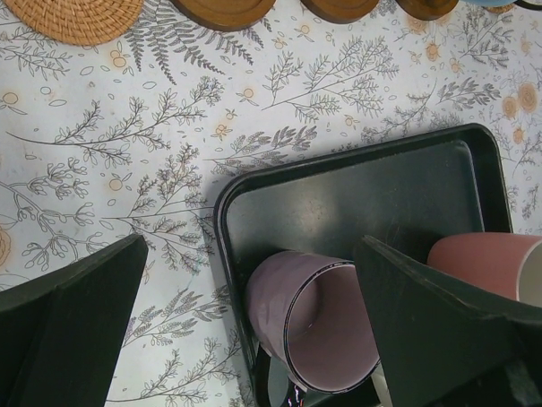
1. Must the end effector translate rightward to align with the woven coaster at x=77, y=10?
no
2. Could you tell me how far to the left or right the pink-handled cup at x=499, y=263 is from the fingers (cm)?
right 21.1cm
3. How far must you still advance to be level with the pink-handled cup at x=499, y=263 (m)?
0.064m
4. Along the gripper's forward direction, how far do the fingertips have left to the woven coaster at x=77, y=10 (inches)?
7.1in
